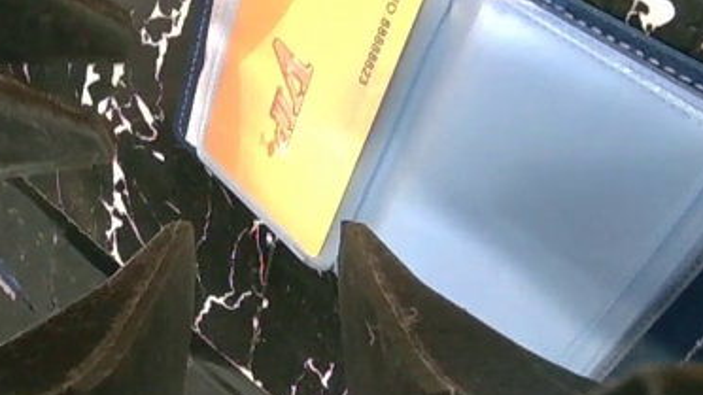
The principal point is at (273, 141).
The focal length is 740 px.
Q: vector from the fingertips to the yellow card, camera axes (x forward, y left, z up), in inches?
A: (1.3, -0.6, 2.1)
